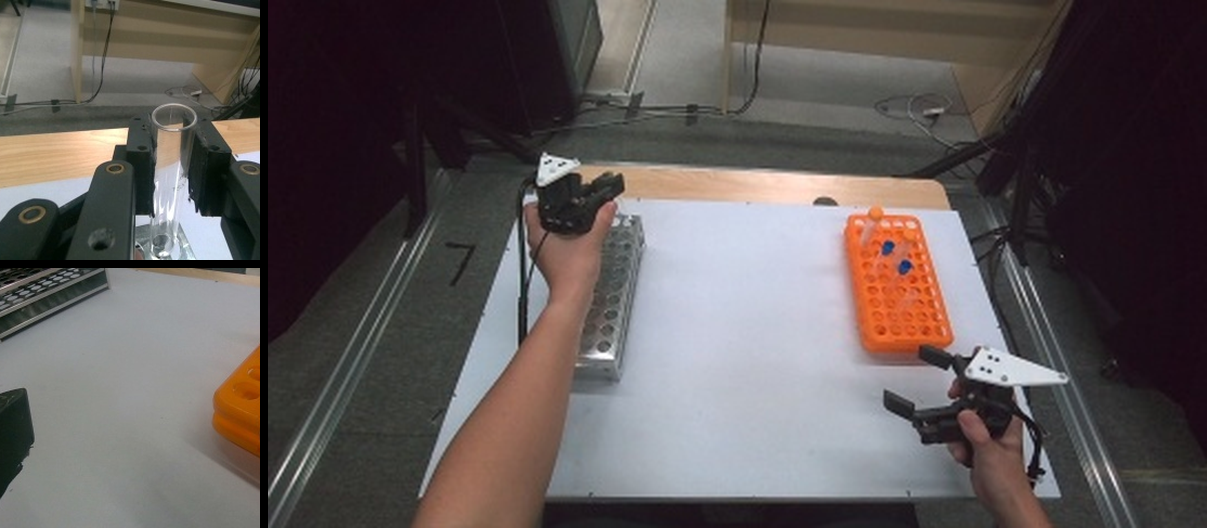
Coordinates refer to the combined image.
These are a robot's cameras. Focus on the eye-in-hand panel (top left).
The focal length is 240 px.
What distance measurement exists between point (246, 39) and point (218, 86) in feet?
1.423

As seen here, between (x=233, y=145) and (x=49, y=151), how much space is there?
287 mm

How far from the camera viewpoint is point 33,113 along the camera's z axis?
143.3 cm

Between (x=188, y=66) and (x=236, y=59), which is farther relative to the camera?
(x=188, y=66)

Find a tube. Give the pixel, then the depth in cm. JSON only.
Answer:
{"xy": [172, 163], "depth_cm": 8.8}

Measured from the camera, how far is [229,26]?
1.487 metres

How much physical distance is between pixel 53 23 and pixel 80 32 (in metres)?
1.815

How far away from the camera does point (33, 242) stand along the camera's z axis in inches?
1.99

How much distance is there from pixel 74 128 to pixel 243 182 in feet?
4.496

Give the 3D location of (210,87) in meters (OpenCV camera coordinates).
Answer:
(0.705, -0.373, 2.010)

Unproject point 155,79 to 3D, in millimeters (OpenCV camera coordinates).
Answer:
(226, -442, 2056)

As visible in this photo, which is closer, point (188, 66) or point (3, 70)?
point (3, 70)

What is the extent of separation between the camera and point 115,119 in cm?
150.7

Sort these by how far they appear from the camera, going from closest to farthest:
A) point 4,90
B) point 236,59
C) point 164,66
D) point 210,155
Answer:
point 210,155
point 4,90
point 236,59
point 164,66

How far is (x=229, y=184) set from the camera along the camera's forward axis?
0.072m

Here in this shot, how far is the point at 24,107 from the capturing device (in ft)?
4.795

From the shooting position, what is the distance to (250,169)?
7.2 centimetres

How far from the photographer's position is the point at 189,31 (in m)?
1.454
